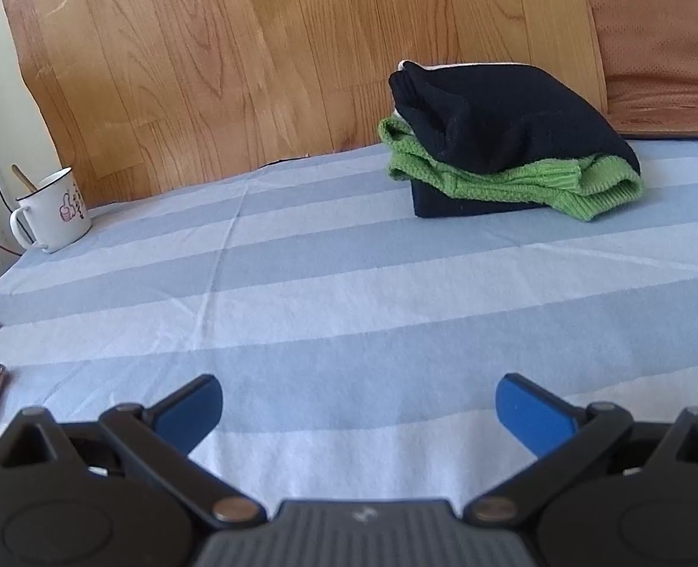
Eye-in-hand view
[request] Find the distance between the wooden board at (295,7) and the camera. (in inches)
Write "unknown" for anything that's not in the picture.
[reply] 17.0
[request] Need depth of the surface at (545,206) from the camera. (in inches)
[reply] 11.6
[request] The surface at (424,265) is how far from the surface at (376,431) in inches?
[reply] 4.8
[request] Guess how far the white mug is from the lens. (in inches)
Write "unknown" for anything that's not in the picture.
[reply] 17.1
